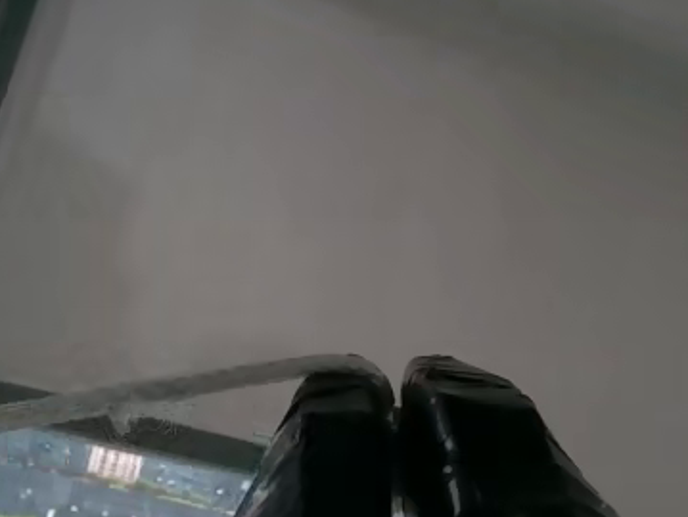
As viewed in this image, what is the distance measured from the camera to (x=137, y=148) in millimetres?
851

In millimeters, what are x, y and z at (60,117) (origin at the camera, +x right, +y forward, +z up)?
(-314, 833, 155)

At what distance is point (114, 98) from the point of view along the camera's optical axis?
33.63 inches

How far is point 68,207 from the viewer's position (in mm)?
815

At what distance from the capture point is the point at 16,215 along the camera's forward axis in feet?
2.62

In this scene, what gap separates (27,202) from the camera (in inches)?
31.65

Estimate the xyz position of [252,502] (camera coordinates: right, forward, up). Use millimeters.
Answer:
(-9, 72, -24)

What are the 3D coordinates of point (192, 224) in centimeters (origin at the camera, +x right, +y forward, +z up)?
(-17.1, 84.9, 3.7)

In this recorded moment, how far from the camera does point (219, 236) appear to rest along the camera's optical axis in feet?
2.81

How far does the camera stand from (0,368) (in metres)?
0.75

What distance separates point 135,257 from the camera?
82.3 cm

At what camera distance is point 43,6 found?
2.796 ft
